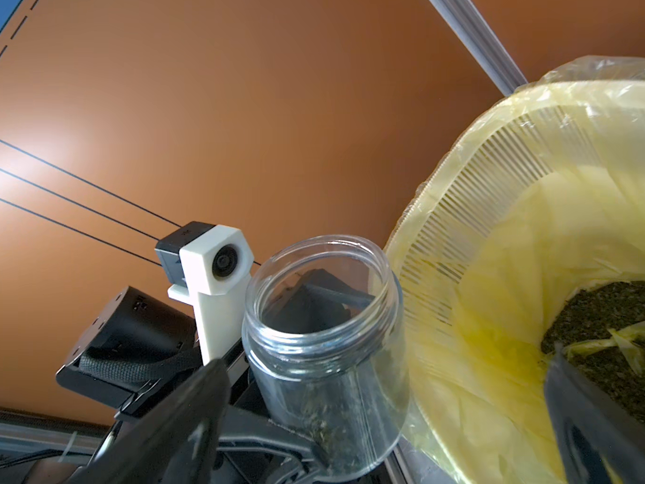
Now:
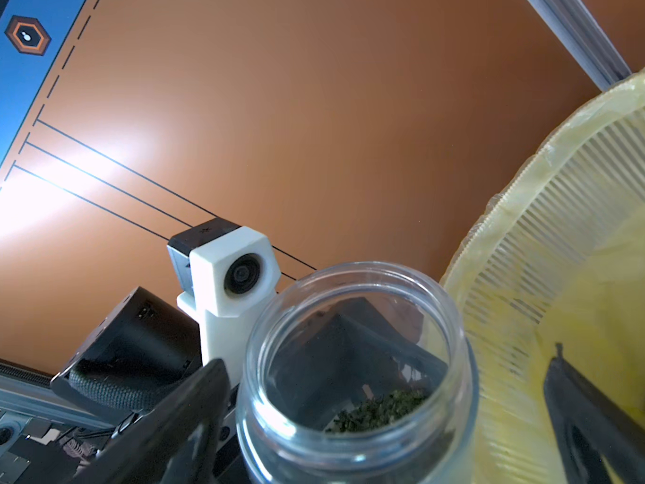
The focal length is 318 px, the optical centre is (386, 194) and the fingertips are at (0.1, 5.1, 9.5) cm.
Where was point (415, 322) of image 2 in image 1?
[362, 276]
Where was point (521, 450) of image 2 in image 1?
[445, 368]
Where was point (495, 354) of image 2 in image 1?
[426, 307]
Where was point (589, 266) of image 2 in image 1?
[493, 236]
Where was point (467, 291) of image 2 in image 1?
[403, 258]
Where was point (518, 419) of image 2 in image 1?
[443, 350]
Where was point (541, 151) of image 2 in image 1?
[454, 149]
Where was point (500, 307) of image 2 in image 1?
[428, 270]
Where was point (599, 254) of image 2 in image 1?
[499, 226]
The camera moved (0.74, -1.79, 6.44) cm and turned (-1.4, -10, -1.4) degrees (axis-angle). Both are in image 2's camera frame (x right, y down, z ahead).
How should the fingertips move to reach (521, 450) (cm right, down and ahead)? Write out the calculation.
Match in image 1: (445, 368)
Lens distortion: small
Without the rotation = (445, 368) rotated by (1.4, 10, 1.4) degrees = (499, 368)
Shift in y = 368 - 450 = -82 px
Pixels from centre = 368 - 194 = 174 px
Depth = (focal length * move down - pixels from centre * move ahead) / shift = (318 * (-1.79) - 174 * 6.44) / (-82) = (-569.22 - 1120.56) / (-82) = -1689.78 / (-82) = 20.6 cm
Right of the camera ≈ 8.8 cm
Down from the camera ≈ 15.5 cm
Offset = (right, down, depth) - fingertips = (8.8, 15.5, 20.6) - (0.1, 5.1, 9.5) = (8.7, 10.4, 11.1) cm
Between the fingers? no
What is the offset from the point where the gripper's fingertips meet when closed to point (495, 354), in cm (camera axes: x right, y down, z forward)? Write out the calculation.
Match in image 1: (426, 307)
Lens distortion: small
Without the rotation = (426, 307) rotated by (1.4, 10, 1.4) degrees = (481, 304)
Shift in y = 304 - 354 = -50 px
Pixels from centre = 304 - 194 = 110 px
Depth = (focal length * move down - pixels from centre * move ahead) / shift = (318 * (-1.79) - 110 * 6.44) / (-50) = (-569.22 - 708.4) / (-50) = -1277.62 / (-50) = 25.6 cm
Right of the camera ≈ 8.8 cm
Down from the camera ≈ 12.1 cm
Offset = (right, down, depth) - fingertips = (8.8, 12.1, 25.6) - (0.1, 5.1, 9.5) = (8.7, 7.0, 16.1) cm
Between the fingers? no
